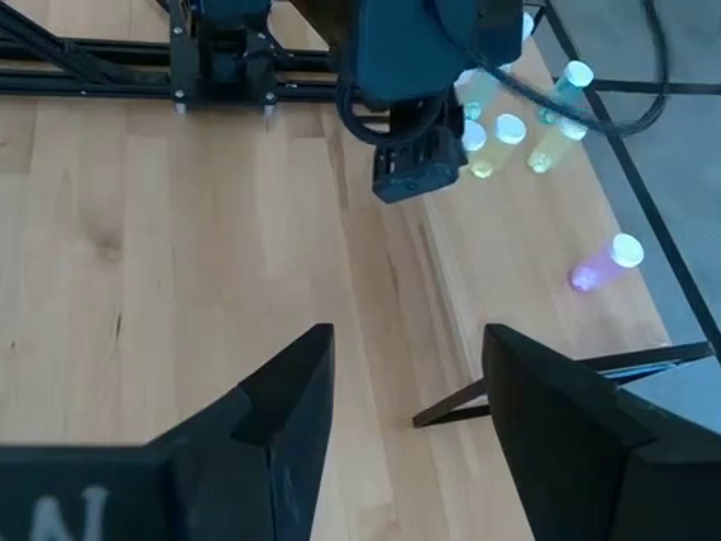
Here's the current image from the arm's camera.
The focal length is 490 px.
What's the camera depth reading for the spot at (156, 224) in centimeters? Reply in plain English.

The camera is 51.7 cm from the spot at (156, 224).

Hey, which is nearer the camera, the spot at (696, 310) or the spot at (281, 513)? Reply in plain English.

the spot at (281, 513)

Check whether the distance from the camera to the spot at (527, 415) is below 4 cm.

No.

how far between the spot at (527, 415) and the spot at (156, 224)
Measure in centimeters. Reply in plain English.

Approximately 50.6 cm.

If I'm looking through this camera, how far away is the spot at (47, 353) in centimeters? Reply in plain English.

Looks like 43.7 cm.

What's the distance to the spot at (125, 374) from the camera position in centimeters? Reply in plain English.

The camera is 44.6 cm from the spot at (125, 374).

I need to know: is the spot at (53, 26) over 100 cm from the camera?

No.

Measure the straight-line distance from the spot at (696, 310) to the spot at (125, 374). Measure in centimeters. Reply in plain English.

The distance is about 204.3 cm.

